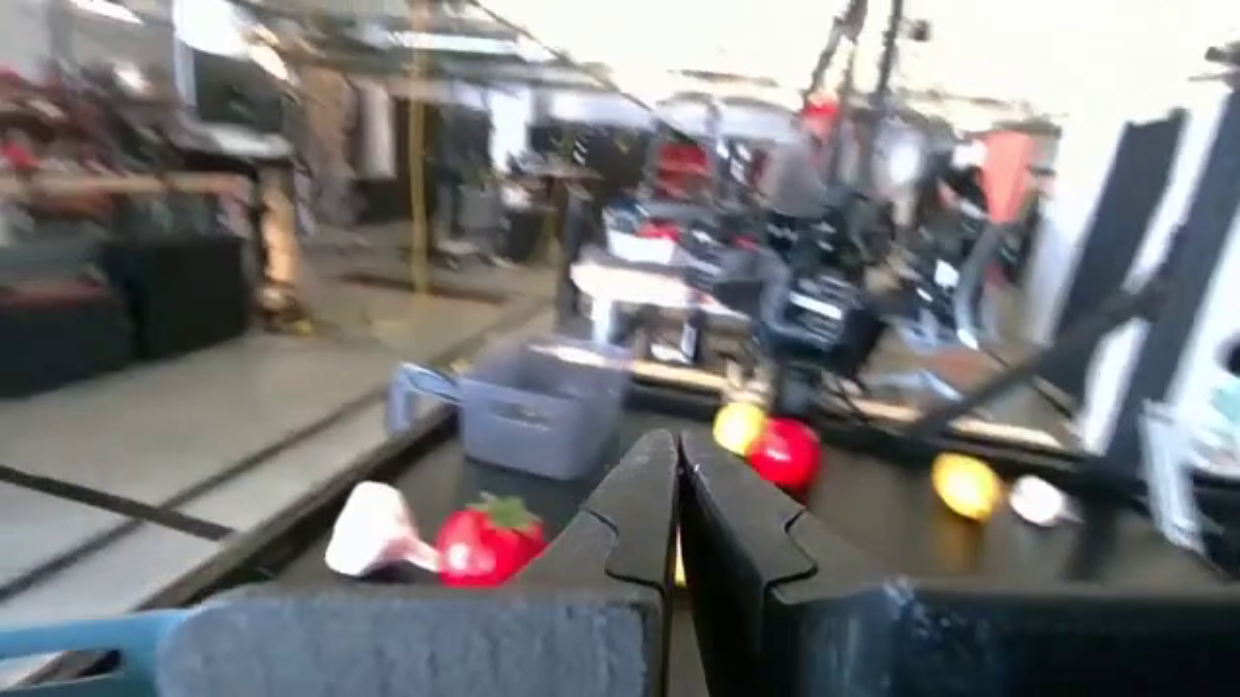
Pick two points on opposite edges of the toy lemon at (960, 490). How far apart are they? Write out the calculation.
Physical size ≈ 5.6 cm
Edges: (951, 510), (977, 458)
Size in the image = √((977 - 951)² + (510 - 458)²) = 58 px
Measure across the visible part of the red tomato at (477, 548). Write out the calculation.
Physical size ≈ 6.3 cm
Edges: (440, 571), (531, 515)
Size in the image = √((531 - 440)² + (571 - 515)²) = 107 px
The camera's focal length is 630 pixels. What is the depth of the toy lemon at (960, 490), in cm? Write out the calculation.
Depth = focal length · physical size / size in the image = 630 · 5.6 / 58 = 60.8 cm
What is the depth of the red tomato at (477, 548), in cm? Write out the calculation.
Depth = focal length · physical size / size in the image = 630 · 6.3 / 107 = 37.1 cm
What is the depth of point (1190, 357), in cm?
63.3
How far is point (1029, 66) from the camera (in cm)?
315.4
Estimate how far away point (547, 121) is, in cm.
458.7
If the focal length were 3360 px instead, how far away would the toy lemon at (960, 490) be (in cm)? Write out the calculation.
Depth = focal length · physical size / size in the image = 3360 · 5.6 / 58 = 324.4 cm
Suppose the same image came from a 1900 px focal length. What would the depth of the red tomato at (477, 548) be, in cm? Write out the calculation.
Depth = focal length · physical size / size in the image = 1900 · 6.3 / 107 = 111.9 cm
